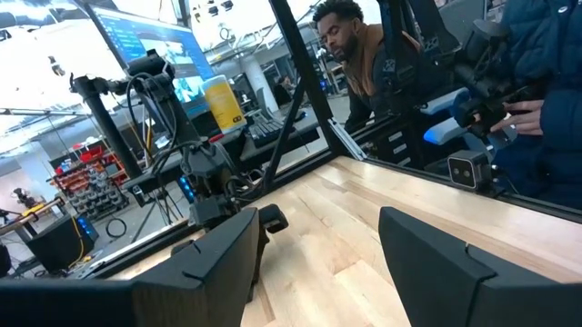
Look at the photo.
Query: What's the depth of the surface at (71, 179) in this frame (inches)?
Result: 159.8
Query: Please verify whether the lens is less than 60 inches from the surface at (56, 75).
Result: No
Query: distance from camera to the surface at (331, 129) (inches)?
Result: 31.9
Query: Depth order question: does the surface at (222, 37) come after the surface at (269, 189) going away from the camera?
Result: Yes
